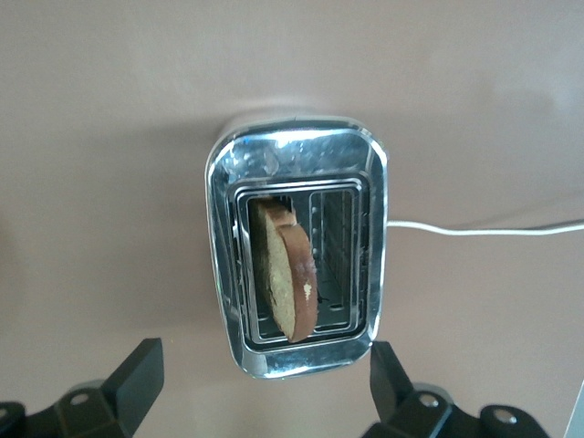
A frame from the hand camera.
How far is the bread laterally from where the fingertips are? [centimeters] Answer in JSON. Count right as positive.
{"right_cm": 0.5}
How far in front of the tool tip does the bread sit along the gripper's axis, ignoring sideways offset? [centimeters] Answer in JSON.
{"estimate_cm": 10.8}
